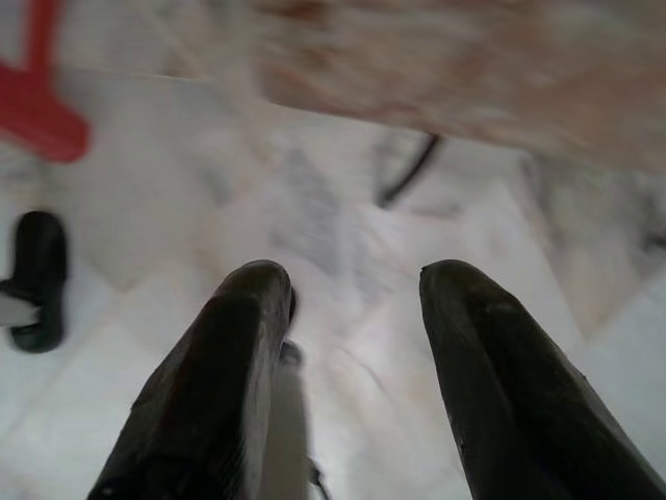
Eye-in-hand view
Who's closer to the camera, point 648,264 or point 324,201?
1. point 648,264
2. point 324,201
2
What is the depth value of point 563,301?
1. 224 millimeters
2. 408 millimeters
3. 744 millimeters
3
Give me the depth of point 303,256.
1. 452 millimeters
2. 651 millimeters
2
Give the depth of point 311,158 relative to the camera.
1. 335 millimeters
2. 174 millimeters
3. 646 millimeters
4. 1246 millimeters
3
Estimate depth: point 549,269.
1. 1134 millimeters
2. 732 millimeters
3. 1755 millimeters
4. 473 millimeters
2
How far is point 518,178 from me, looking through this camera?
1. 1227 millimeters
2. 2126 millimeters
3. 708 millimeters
3
